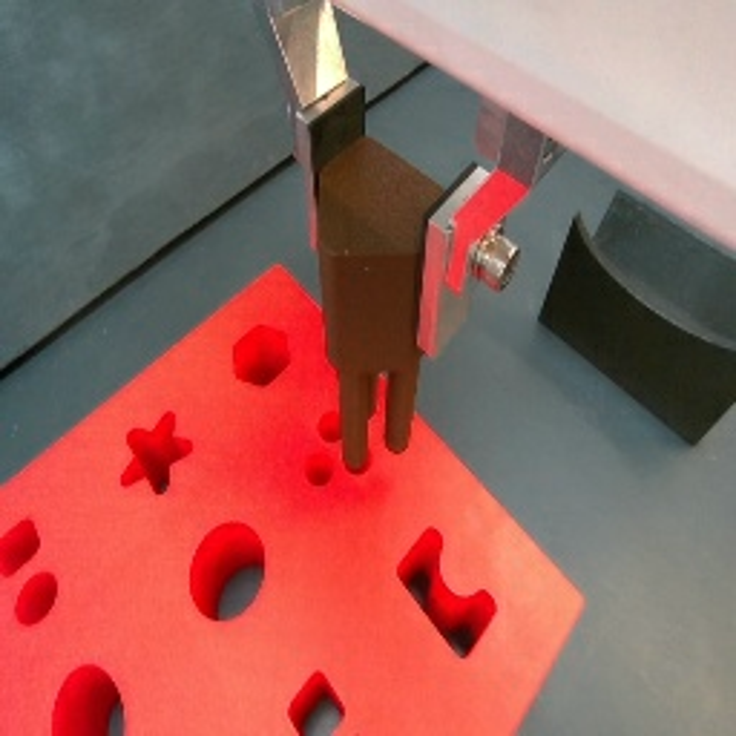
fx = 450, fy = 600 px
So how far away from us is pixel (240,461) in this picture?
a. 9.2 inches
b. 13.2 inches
a
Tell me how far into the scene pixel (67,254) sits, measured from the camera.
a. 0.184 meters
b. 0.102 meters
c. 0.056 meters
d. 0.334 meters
d
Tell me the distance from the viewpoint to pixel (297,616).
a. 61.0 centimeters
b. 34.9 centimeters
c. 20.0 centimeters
c
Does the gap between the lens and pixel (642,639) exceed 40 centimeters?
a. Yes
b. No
b
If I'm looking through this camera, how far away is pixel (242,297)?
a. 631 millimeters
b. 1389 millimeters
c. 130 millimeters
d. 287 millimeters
d
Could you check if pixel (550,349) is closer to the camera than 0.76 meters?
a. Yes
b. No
a
